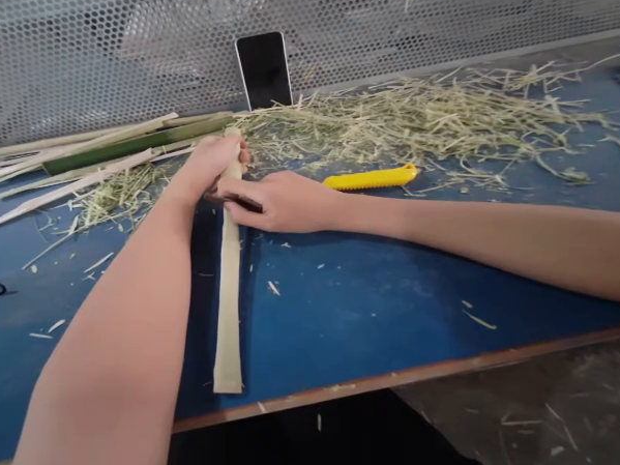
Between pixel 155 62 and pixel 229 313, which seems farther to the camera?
pixel 155 62

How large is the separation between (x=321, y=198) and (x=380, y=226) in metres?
0.068

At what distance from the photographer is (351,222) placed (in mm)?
345

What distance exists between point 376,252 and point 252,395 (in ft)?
0.678

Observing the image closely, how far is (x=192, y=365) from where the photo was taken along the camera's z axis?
0.262 meters

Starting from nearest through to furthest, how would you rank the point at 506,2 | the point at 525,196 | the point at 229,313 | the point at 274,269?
the point at 229,313
the point at 274,269
the point at 525,196
the point at 506,2

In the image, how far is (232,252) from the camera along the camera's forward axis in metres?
0.327

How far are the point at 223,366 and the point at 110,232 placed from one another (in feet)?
0.834

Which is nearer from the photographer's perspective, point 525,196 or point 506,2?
point 525,196

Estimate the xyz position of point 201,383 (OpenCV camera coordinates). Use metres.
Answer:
(-0.087, 0.159, 0.257)

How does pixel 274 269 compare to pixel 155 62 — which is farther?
pixel 155 62

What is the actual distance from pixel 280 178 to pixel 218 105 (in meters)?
0.356

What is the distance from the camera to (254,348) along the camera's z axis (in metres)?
0.284

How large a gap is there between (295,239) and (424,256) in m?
0.130

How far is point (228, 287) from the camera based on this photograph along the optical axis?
12.06 inches

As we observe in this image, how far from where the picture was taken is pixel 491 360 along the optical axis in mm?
303

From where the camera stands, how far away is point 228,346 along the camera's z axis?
0.902ft

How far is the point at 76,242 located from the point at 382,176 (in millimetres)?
407

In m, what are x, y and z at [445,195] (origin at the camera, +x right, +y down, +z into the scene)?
(0.156, -0.062, 0.432)

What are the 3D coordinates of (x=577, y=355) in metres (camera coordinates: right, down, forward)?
(0.813, 0.506, 1.313)

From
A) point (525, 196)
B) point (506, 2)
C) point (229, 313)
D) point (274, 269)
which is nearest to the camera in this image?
point (229, 313)

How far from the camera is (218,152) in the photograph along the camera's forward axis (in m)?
0.393

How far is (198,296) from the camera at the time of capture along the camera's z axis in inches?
12.29
